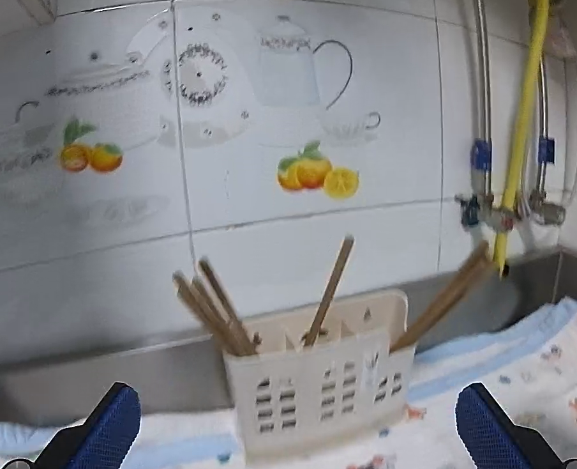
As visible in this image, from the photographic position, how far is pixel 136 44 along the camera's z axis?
33.9 centimetres

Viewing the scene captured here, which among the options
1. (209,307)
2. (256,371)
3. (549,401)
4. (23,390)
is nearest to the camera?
(209,307)

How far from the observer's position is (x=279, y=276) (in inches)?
17.74

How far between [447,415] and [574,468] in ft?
1.310

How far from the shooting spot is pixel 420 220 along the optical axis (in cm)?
50.1

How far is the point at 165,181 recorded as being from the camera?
38.3 centimetres

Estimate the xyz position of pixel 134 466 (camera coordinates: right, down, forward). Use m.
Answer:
(-0.167, 0.242, 0.343)

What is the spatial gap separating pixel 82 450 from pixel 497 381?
20.42 inches

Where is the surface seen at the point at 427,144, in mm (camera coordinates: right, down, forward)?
(178, -119, 480)

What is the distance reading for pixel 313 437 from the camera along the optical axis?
14.14 inches

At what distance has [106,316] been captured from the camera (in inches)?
15.32

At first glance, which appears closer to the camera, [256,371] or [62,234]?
[256,371]

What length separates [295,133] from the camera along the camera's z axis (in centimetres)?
41.8

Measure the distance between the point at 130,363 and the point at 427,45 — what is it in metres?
0.521

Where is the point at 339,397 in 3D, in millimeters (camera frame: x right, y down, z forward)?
(49, 156, 353)

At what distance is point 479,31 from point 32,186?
1.801ft

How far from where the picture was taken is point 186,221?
40.0cm

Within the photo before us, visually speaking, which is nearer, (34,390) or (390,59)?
(34,390)

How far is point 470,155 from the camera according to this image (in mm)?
509

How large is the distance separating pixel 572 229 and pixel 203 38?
2.229 feet

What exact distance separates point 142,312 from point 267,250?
15.5cm

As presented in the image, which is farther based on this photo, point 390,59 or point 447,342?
point 447,342

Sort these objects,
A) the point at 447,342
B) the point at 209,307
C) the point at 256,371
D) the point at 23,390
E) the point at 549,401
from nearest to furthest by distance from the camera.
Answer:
the point at 209,307 < the point at 256,371 < the point at 23,390 < the point at 549,401 < the point at 447,342
